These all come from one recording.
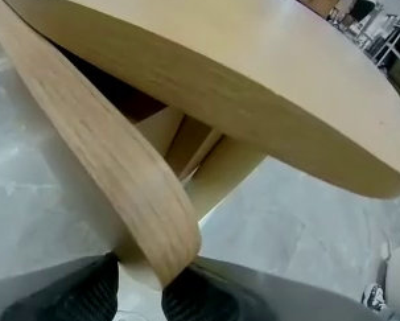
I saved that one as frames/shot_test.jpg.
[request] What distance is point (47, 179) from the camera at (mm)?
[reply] Maybe 388 mm.
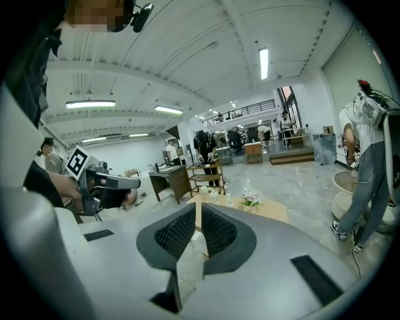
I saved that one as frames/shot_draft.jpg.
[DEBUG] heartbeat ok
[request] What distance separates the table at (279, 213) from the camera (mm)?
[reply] Roughly 535 mm.
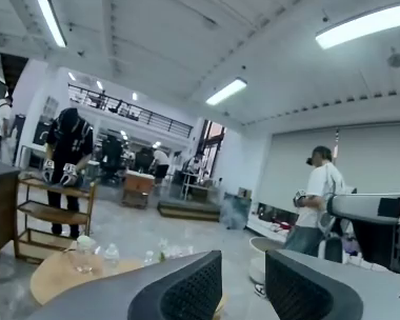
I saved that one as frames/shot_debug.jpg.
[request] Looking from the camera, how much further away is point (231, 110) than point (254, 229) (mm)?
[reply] Just about 650 mm.
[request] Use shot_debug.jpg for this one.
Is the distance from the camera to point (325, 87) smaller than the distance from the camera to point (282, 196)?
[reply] yes
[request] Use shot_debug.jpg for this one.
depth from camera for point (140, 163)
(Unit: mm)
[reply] 4258 mm, roughly.
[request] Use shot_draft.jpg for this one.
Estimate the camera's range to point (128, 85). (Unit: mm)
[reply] Roughly 1559 mm.
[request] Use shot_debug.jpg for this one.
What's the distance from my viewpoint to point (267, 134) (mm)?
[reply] Point (267, 134) sits about 3694 mm away.
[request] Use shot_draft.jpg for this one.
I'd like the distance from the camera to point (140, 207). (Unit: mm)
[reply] Somewhere near 1879 mm.
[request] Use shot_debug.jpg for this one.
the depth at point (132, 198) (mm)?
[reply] Maybe 3524 mm.
